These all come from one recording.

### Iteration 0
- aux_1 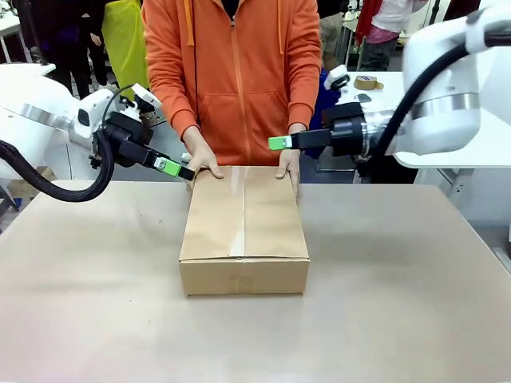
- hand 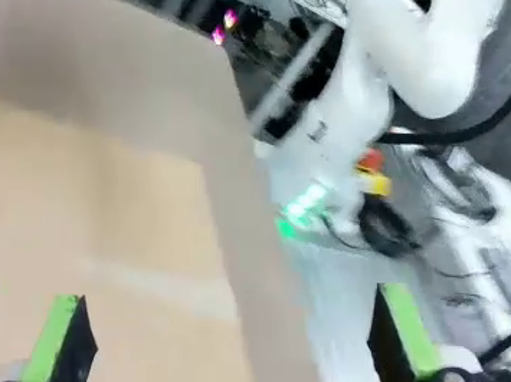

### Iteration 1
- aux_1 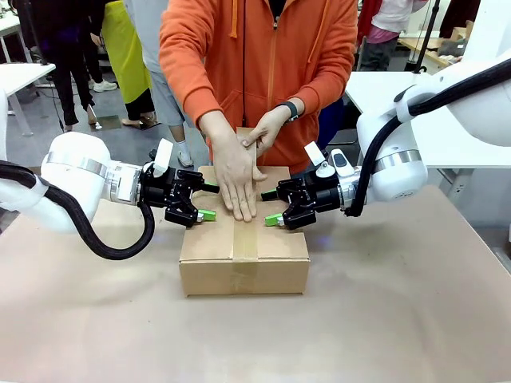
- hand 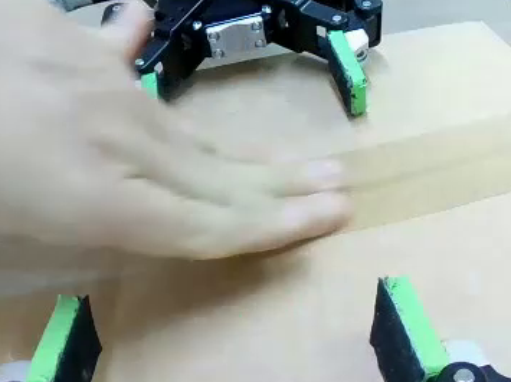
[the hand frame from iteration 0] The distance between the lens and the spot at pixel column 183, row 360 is 0.281 m.
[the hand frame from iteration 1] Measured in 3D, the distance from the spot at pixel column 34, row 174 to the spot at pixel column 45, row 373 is 0.049 m.
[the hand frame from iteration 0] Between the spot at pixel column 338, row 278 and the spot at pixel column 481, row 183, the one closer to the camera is the spot at pixel column 338, row 278.
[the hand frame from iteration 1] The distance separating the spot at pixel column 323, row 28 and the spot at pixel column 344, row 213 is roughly 0.102 m.
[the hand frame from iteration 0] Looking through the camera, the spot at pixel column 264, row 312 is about 0.499 m away.
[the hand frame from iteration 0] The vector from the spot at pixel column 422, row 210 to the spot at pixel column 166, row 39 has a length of 0.618 m.
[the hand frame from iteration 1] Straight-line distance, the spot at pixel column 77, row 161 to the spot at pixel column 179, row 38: 0.141 m.
